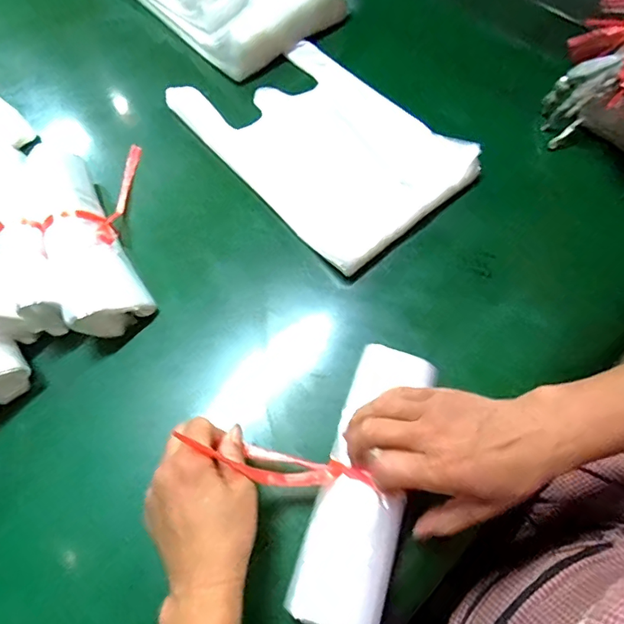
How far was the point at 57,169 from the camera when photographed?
47.0 centimetres

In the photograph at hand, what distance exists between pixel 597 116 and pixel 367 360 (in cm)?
36.7

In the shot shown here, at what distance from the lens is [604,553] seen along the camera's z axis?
1.200 feet

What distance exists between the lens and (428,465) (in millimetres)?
292

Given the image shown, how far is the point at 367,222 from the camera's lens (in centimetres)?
47.1

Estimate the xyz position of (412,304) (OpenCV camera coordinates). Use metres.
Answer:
(0.094, -0.007, 0.438)

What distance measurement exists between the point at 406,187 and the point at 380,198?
0.030 metres

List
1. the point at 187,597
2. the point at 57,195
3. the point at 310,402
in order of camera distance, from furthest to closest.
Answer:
the point at 57,195 → the point at 310,402 → the point at 187,597

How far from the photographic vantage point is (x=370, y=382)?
376mm

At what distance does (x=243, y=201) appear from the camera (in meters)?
0.498

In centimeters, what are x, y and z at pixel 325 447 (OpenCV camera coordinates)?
(1.1, 11.4, 39.2)

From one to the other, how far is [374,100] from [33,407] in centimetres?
48.2

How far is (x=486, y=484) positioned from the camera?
0.953ft

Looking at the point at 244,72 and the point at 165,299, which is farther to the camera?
the point at 244,72

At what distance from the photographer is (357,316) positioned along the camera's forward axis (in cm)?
43.4

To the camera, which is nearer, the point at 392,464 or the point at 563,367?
the point at 392,464

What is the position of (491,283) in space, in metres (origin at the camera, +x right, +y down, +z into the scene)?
(0.171, -0.027, 0.443)

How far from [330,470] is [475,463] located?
0.110 metres

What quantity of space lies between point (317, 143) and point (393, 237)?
0.524 ft

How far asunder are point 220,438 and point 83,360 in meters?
0.181

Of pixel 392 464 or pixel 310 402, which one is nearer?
pixel 392 464

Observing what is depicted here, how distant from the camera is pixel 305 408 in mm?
403

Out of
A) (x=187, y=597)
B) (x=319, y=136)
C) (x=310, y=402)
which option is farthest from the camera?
(x=319, y=136)
